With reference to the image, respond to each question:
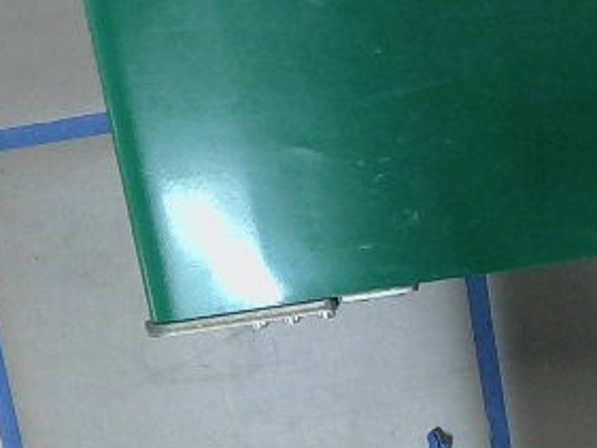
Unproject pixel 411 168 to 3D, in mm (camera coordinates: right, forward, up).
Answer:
(45, 391, 22)

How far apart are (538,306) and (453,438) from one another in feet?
0.257

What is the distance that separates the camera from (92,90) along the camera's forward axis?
478mm

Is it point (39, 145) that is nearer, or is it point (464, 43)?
point (464, 43)

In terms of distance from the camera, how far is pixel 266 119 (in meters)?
0.397

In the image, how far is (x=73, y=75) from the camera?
0.479 meters

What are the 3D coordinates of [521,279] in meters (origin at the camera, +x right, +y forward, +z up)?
(0.106, 0.461, -0.026)

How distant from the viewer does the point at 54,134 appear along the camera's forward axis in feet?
1.588

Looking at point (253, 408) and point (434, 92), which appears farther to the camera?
point (253, 408)

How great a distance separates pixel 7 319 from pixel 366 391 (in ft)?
0.583

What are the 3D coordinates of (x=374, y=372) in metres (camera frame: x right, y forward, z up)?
(0.037, 0.478, -0.073)

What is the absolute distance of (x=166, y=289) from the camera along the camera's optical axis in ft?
1.353

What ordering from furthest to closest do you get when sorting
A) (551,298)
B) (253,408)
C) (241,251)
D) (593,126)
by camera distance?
(253,408) > (551,298) > (241,251) > (593,126)

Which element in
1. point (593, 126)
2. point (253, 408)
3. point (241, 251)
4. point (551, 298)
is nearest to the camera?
point (593, 126)

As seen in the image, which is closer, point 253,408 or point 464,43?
point 464,43

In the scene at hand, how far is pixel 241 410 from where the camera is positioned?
0.491 m

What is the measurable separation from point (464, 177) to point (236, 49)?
10.3 centimetres

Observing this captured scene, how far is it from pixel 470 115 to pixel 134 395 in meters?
0.225

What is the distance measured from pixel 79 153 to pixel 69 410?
0.127m

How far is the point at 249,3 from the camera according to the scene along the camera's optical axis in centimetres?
39.1

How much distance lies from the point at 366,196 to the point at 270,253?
4.5cm

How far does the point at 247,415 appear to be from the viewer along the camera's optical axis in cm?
49.1

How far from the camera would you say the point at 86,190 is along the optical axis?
0.486 meters
